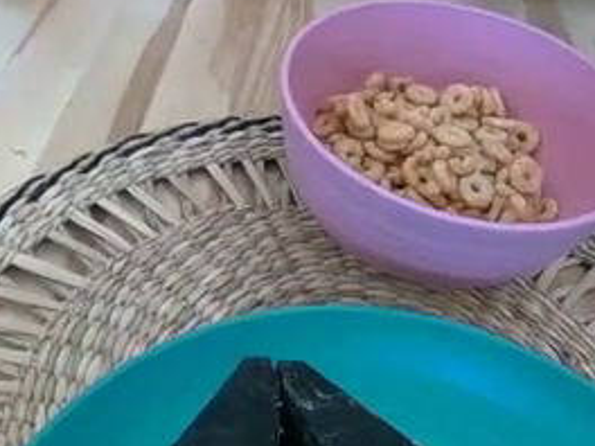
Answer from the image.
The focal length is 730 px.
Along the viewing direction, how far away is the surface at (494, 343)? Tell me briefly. The z-distance from the camera to the surface at (494, 343) is 26.5 cm.
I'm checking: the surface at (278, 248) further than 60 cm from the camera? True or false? False
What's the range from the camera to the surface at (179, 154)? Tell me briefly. The surface at (179, 154) is at a depth of 37.0 cm.
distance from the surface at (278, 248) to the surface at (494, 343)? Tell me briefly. Going straight from the surface at (278, 248) to the surface at (494, 343) covers 10.9 cm.
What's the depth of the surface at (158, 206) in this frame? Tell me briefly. The surface at (158, 206) sits 34.4 cm from the camera.
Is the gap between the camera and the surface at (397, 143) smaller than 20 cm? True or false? False
